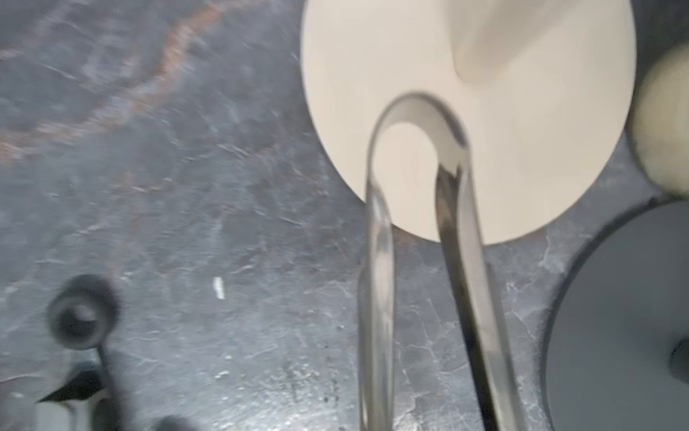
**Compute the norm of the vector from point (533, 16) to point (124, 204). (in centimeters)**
Around 15.8 cm.

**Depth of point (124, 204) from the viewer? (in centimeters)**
Estimated at 15.9 cm.

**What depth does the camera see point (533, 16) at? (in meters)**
Maybe 0.108 m.

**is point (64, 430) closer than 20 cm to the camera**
Yes

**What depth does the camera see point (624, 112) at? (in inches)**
Roughly 6.3 in from the viewpoint.

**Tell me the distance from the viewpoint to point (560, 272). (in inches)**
6.4 in, roughly.

